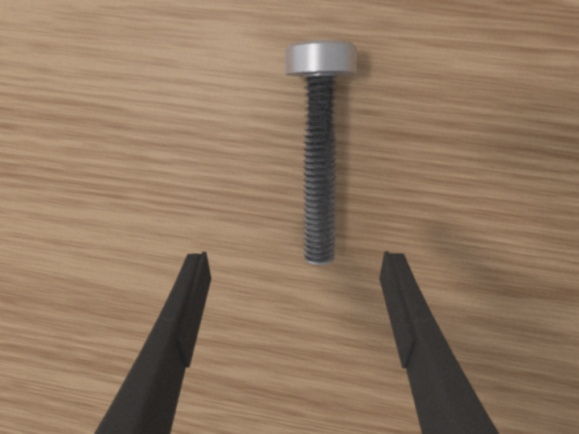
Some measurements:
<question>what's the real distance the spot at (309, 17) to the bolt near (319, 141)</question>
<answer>About 2.8in</answer>
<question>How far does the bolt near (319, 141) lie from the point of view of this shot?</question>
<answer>About 8.0in</answer>
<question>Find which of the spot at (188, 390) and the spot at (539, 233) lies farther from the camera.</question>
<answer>The spot at (188, 390)</answer>
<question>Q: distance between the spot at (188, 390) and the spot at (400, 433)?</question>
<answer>About 6.7in</answer>
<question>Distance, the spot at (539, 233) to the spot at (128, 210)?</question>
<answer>About 10.6in</answer>
